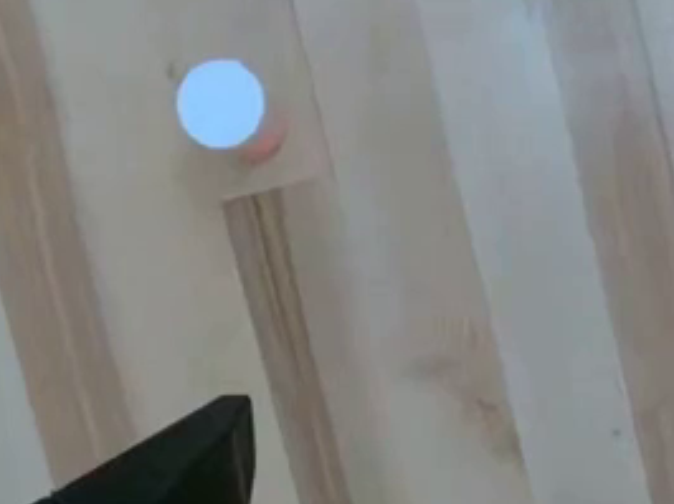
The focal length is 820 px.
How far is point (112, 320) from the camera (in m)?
0.31
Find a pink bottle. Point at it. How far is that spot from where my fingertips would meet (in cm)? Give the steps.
Where the fingertips would meet: pixel (482, 434), depth ~ 10.9 cm
Pink bottle: pixel (224, 105), depth ~ 24.4 cm
Ahead = object depth - fingertip depth = 24.4 - 10.9 = 13.5 cm
Right of the fingertips ~ -6.4 cm
Down from the fingertips ~ -7.5 cm
Distance = sqrt(ahead**2 + right**2 + down**2) = sqrt(13.5**2 + (-6.4)**2 + (-7.5)**2) = 16.7 cm
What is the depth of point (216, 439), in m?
0.09
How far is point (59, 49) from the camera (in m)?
0.30
